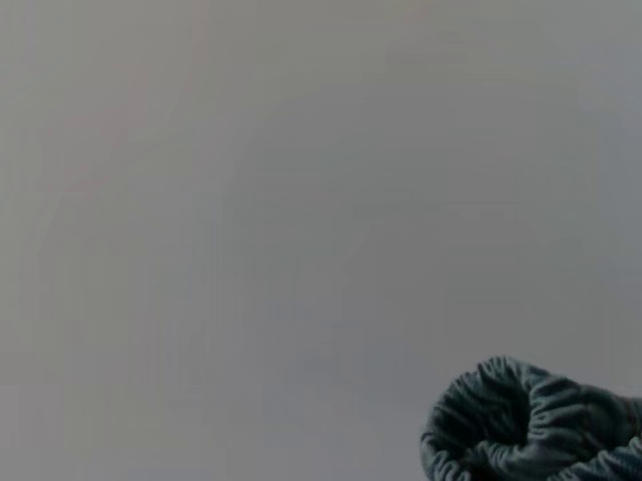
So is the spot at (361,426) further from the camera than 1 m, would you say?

No.

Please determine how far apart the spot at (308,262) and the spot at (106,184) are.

Approx. 0.151 m.

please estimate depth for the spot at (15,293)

Approx. 0.478 m.

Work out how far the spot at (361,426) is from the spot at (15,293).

Approx. 0.294 m.

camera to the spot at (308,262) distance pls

Approx. 0.432 m.

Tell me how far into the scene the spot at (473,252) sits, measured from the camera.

Approx. 0.411 m.

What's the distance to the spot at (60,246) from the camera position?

Approx. 0.454 m.

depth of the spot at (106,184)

Approx. 0.428 m.

